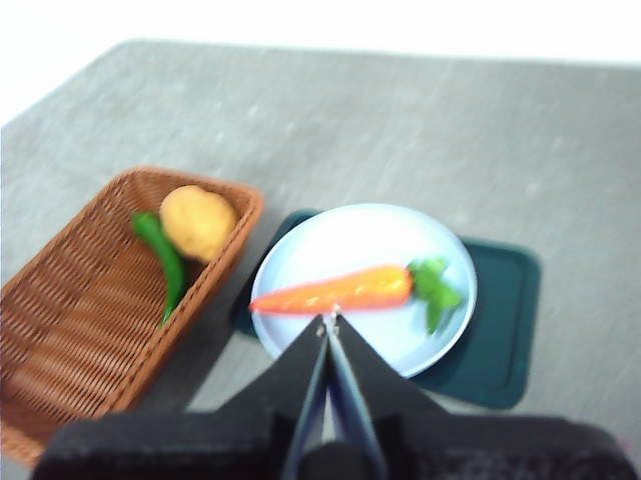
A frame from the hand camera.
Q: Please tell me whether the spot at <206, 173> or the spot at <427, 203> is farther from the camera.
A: The spot at <206, 173>.
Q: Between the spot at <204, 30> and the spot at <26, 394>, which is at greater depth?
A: The spot at <204, 30>.
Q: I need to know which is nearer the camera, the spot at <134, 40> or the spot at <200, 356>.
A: The spot at <200, 356>.
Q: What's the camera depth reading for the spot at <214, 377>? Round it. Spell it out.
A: Forty centimetres.
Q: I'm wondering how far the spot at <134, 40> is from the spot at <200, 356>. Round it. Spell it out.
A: Seventy-nine centimetres.
